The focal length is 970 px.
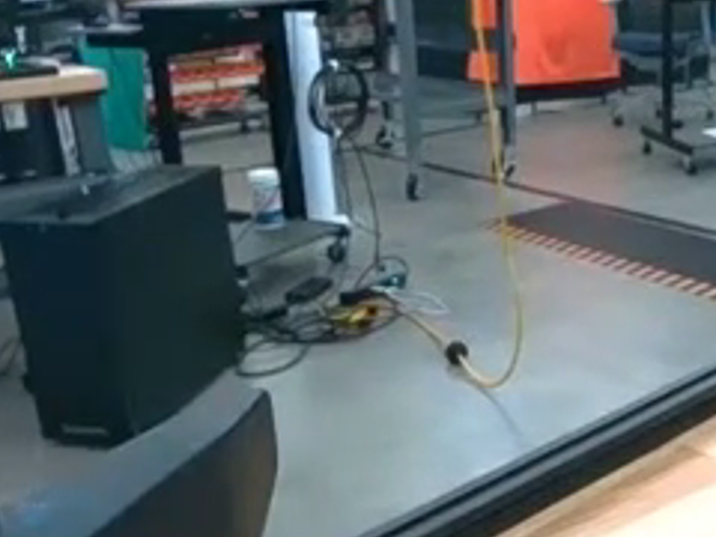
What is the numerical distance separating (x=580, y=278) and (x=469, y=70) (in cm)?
197.9

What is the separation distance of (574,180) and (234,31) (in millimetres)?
1840

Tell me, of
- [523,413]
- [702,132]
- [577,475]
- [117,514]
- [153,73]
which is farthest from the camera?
[702,132]

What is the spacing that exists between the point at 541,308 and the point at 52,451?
58.33 inches

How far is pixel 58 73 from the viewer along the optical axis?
9.361ft

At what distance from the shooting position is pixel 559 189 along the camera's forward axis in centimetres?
449.6

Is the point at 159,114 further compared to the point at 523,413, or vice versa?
the point at 159,114

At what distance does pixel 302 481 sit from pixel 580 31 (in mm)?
3992

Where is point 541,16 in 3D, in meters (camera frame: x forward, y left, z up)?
(5.495, -1.069, 1.461)

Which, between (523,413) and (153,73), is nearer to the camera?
(523,413)

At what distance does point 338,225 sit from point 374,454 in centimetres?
154.6

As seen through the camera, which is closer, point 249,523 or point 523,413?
point 249,523

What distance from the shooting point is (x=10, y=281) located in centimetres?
251.4

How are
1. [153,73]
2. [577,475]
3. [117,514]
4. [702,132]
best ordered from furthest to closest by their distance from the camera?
1. [702,132]
2. [153,73]
3. [577,475]
4. [117,514]

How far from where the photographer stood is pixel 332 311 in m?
3.23

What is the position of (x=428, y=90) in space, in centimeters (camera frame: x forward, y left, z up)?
(526.3, -39.7, 96.4)

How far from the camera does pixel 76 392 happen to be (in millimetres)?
2549

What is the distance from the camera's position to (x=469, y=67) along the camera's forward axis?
4.99 metres

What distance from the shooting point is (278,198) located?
3.88m

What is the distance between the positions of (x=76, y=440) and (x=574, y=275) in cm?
170.9

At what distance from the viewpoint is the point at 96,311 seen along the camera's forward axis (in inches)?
96.03

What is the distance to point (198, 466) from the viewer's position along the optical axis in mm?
91

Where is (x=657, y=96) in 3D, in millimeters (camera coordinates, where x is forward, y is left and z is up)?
(5549, -1788, 1026)
